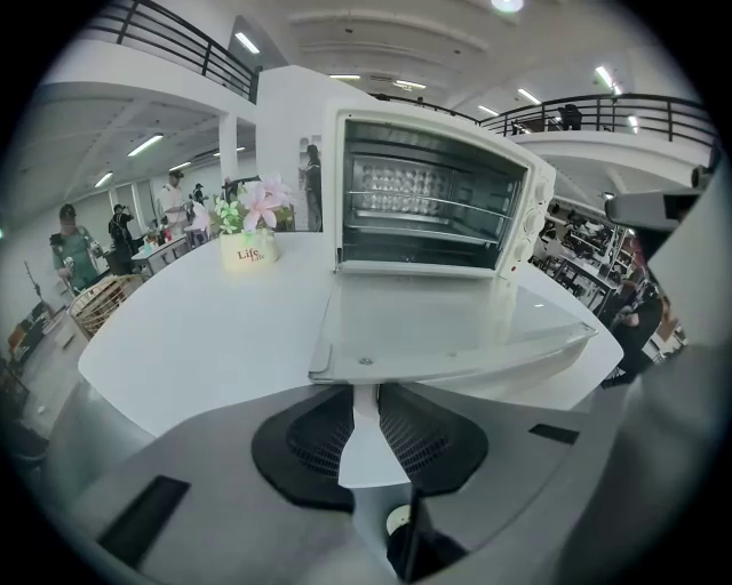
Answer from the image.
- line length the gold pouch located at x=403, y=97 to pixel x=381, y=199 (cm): Not in the image
- oven in view: True
